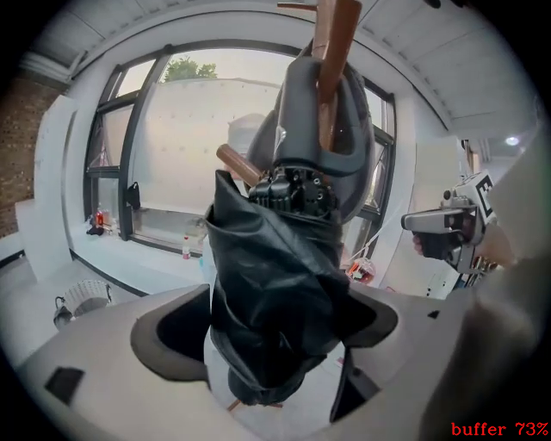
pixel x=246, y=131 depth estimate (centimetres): 39.5
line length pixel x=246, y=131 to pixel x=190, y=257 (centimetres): 108.9
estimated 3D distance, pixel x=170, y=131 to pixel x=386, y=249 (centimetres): 231.8
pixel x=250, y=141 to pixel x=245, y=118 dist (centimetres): 10.5
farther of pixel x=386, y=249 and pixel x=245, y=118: pixel x=386, y=249
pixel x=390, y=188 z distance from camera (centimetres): 107.2
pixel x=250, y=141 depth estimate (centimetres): 40.0
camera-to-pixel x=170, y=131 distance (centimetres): 83.1
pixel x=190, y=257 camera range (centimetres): 100.9
